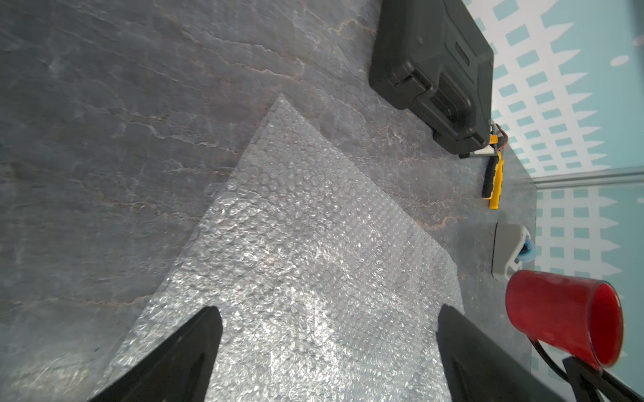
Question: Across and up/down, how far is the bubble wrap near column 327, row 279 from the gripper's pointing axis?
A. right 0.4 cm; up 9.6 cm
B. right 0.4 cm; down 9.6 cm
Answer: B. right 0.4 cm; down 9.6 cm

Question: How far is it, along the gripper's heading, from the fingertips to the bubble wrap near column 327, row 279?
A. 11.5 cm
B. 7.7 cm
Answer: A. 11.5 cm

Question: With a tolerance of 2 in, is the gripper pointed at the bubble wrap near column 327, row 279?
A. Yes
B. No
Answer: B. No

